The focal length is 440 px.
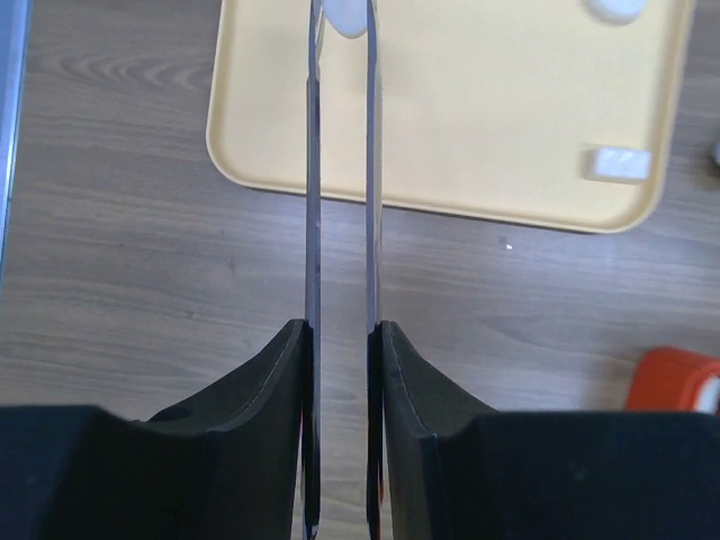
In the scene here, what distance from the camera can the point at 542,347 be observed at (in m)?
0.310

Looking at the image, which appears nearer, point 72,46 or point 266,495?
point 266,495

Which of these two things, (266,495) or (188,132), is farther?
(188,132)

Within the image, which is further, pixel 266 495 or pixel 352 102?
pixel 352 102

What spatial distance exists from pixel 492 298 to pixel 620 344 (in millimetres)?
96

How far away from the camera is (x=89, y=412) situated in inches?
1.38

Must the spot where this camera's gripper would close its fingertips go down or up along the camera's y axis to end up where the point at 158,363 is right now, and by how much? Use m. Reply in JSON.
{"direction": "down", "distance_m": 0.047}

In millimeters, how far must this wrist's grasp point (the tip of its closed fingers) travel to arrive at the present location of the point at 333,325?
168

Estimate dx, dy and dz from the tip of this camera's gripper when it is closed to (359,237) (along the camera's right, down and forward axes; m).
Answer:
(0.004, -0.045, 0.163)

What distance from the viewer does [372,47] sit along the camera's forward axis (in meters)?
0.293

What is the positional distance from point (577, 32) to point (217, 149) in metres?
0.260

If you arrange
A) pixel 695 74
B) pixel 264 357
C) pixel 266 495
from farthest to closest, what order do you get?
pixel 695 74, pixel 264 357, pixel 266 495

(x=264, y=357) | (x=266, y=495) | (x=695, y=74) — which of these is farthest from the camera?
(x=695, y=74)

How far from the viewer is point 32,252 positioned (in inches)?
12.73

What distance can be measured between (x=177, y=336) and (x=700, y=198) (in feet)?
1.254

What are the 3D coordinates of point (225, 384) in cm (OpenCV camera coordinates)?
(-2.8, 2.3, 9.1)

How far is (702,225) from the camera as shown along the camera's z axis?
0.988ft

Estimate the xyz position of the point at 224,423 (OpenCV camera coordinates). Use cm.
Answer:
(-2.1, 2.2, 6.6)

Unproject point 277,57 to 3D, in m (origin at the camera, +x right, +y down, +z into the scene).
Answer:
(-0.060, -0.152, 0.307)

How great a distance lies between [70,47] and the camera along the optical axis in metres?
0.315

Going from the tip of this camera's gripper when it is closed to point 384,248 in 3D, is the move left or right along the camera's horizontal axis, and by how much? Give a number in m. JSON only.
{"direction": "right", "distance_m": 0.021}

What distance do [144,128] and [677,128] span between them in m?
0.374

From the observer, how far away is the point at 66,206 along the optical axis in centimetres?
32.0

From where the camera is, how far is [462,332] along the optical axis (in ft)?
1.023

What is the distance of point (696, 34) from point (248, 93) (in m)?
0.309

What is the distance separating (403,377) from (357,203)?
0.738 ft

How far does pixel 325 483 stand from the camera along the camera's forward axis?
1.055 feet
